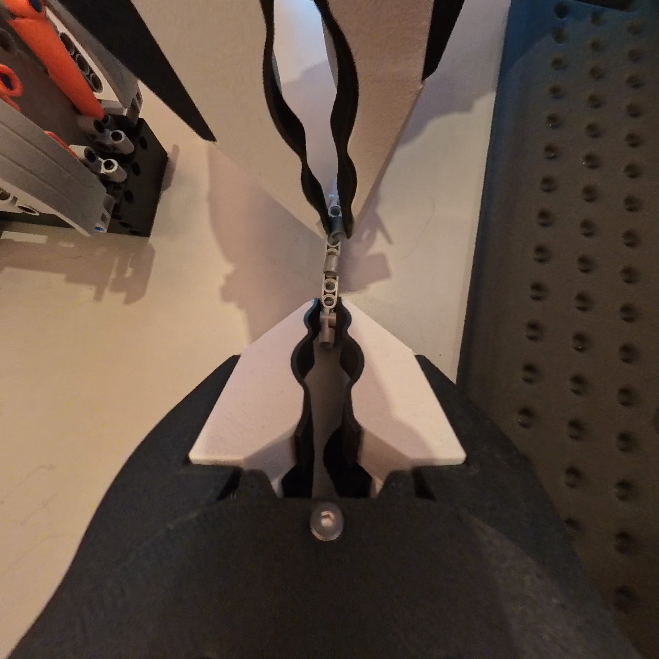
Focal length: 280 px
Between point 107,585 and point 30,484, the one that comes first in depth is point 107,585.
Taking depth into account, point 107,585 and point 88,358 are 0.14 metres apart.
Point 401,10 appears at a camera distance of 0.06 metres.
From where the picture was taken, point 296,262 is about 0.16 metres away.
